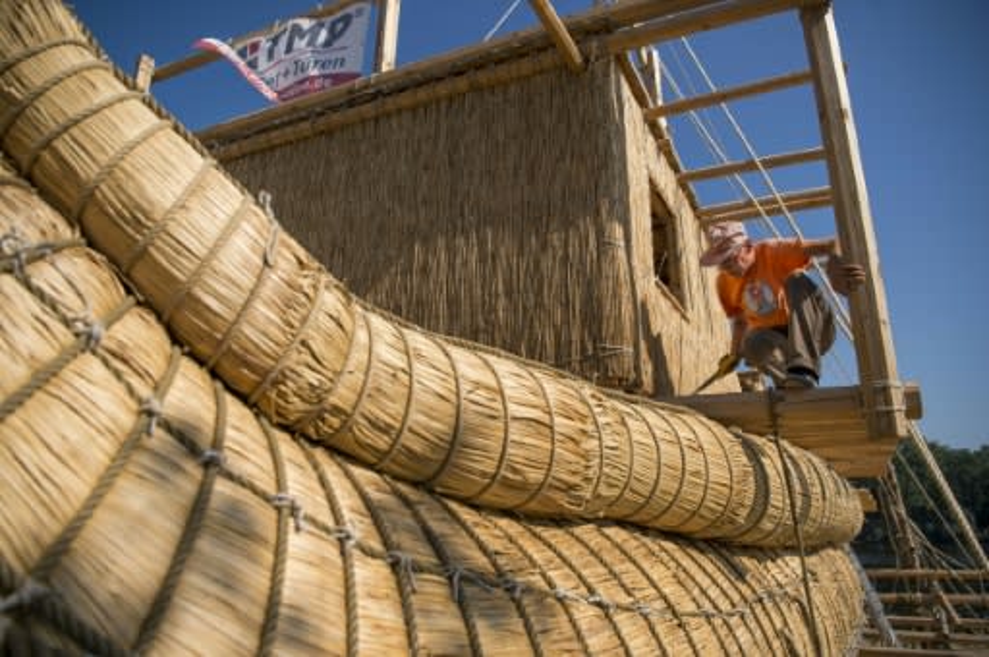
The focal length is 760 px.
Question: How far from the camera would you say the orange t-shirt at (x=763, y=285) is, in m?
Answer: 4.554 metres.

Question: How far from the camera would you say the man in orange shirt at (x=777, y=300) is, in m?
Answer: 4.495 metres.

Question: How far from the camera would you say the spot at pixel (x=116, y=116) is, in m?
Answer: 2.059 metres.

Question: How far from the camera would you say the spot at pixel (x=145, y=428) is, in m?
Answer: 1.911 metres.

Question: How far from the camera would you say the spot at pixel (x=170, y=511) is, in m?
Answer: 1.862 metres.

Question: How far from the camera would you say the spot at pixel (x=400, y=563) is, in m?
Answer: 2.175 metres.

